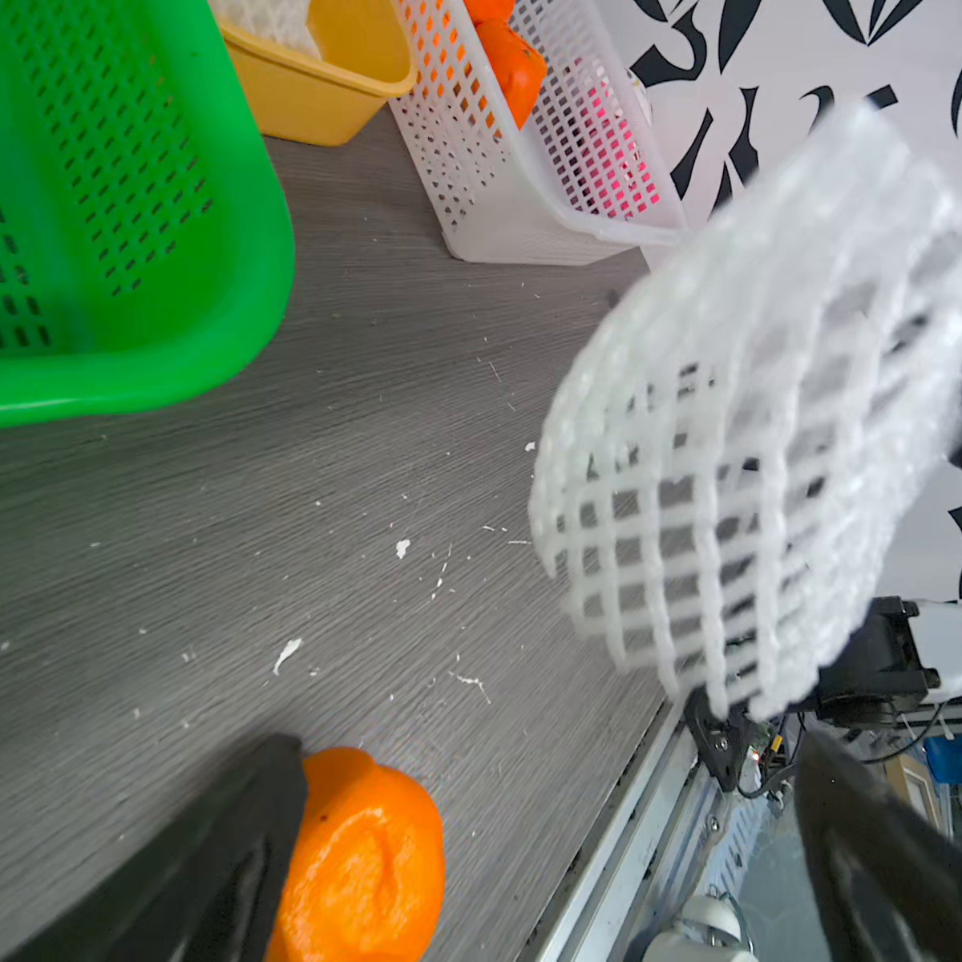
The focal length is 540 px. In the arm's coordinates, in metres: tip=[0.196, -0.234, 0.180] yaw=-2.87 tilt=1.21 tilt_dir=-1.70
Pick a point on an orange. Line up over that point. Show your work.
Orange: pixel (363, 893)
Going straight down, the gripper lands at: (210, 799)
Gap right in the picture ≈ 0.032 m
Gap up in the picture ≈ -0.024 m
Picture right, in the arm's axes = (cos(yaw), sin(yaw)) = (cos(-2.87), sin(-2.87)) = (-0.963, -0.268)
Picture up, in the arm's axes = (-sin(yaw), cos(yaw)) = (0.268, -0.963)
Move = gap right × picture right + gap up × picture up = 0.032 × (-0.963, -0.268) + (-0.024) × (0.268, -0.963) = (-0.037, 0.015) m
New position = tip + move = (0.196, -0.234) + (-0.037, 0.015) = (0.159, -0.219) m
Length of the move = √((-0.037)² + 0.015²) = 0.040 m
Lined up before moving (within 0.02 m)? 0.040 ≥ 0.02, so no
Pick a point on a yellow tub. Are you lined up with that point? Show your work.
Yellow tub: pixel (315, 102)
Going straight down, the gripper lands at: (210, 799)
Gap right in the picture ≈ -0.056 m, after correcting for the viewing angle (in raw pixels, the point is right of the landing spot)
Gap up in the picture ≈ 0.301 m
Picture right, in the arm's axes = (cos(yaw), sin(yaw)) = (cos(-2.87), sin(-2.87)) = (-0.963, -0.268)
Picture up, in the arm's axes = (-sin(yaw), cos(yaw)) = (0.268, -0.963)
Move = gap right × picture right + gap up × picture up = -0.056 × (-0.963, -0.268) + 0.301 × (0.268, -0.963) = (0.135, -0.275) m
New position = tip + move = (0.196, -0.234) + (0.135, -0.275) = (0.331, -0.509) m
Length of the move = √(0.135² + (-0.275)²) = 0.306 m
Lined up (within 0.02 m)? 0.306 ≥ 0.02, so no
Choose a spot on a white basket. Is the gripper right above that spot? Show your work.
White basket: pixel (513, 178)
Going straight down, the gripper lands at: (210, 799)
Gap right in the picture ≈ 0.045 m
Gap up in the picture ≈ 0.295 m
Picture right, in the arm's axes = (cos(yaw), sin(yaw)) = (cos(-2.87), sin(-2.87)) = (-0.963, -0.268)
Picture up, in the arm's axes = (-sin(yaw), cos(yaw)) = (0.268, -0.963)
Move = gap right × picture right + gap up × picture up = 0.045 × (-0.963, -0.268) + 0.295 × (0.268, -0.963) = (0.036, -0.296) m
New position = tip + move = (0.196, -0.234) + (0.036, -0.296) = (0.232, -0.530) m
Length of the move = √(0.036² + (-0.296)²) = 0.298 m
Lined up (within 0.02 m)? 0.298 ≥ 0.02, so no
